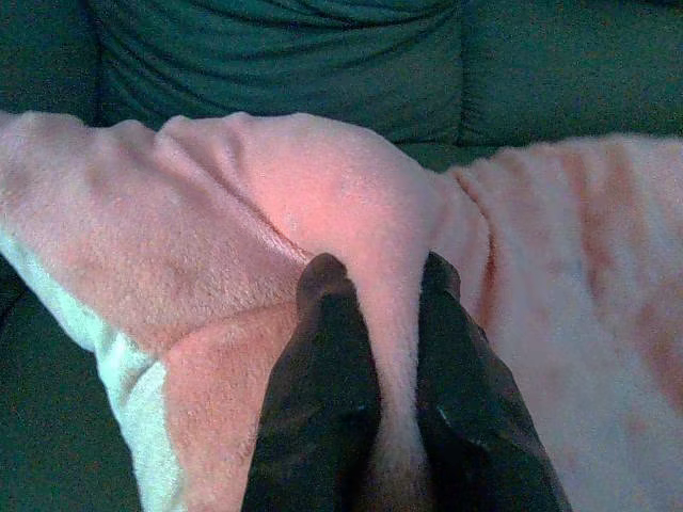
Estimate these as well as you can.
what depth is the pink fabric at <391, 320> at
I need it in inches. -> It's 2.6 inches away.
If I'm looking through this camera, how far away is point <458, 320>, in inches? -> I'd estimate 2.7 inches.
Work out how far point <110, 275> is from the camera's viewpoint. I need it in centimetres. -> Depth: 10.9 centimetres.
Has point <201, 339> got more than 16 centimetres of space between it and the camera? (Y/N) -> N.
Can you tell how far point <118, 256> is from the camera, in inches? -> It's roughly 4.3 inches from the lens.
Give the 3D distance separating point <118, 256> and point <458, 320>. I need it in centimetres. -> Around 8.7 centimetres, point to point.
